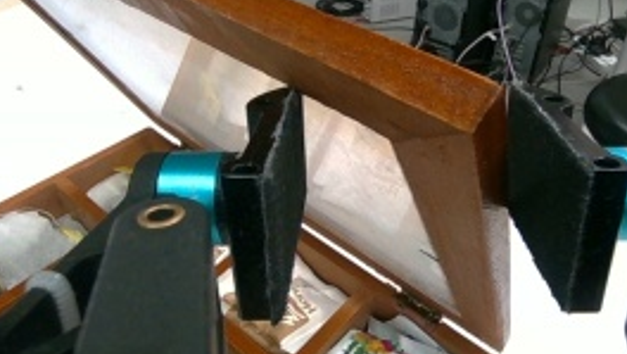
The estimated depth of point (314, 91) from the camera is 11.5 cm.
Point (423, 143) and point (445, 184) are 1.2 cm apart.
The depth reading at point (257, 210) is 8.2 cm.
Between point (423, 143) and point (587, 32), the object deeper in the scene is point (587, 32).
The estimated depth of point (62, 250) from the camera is 27.7 cm.
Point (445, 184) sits 10.4 cm from the camera.
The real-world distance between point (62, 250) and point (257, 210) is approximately 23.0 cm.
